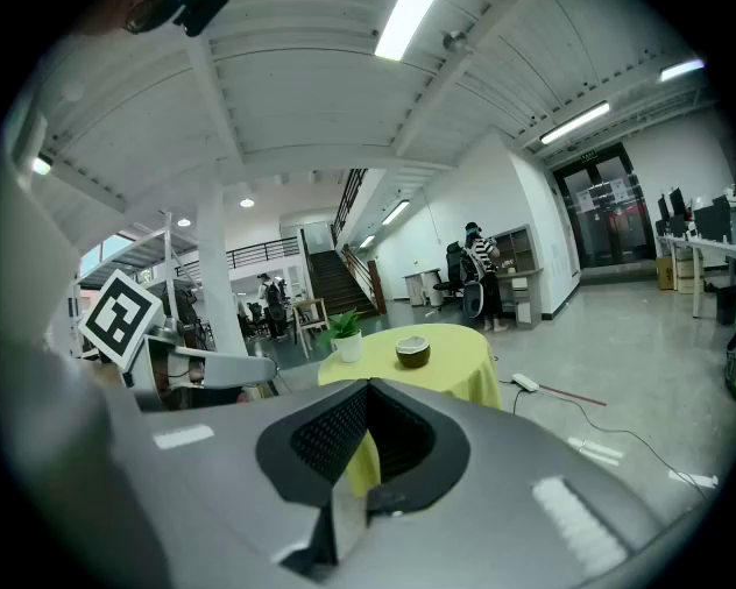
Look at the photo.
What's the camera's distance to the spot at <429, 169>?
Roughly 2810 mm
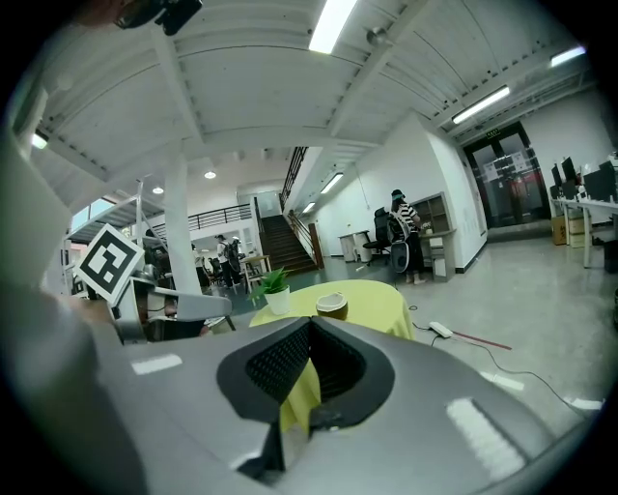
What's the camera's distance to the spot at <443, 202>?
Roughly 1762 mm
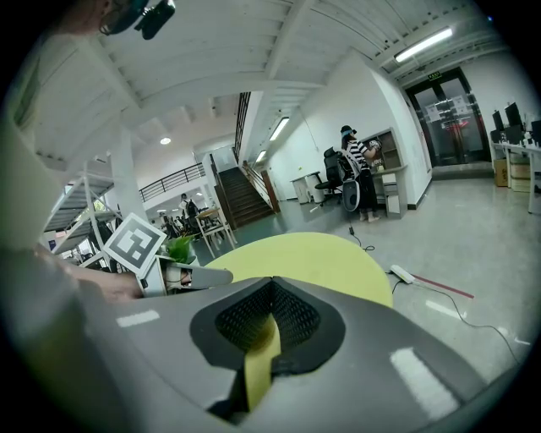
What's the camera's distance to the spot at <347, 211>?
Roughly 2216 mm
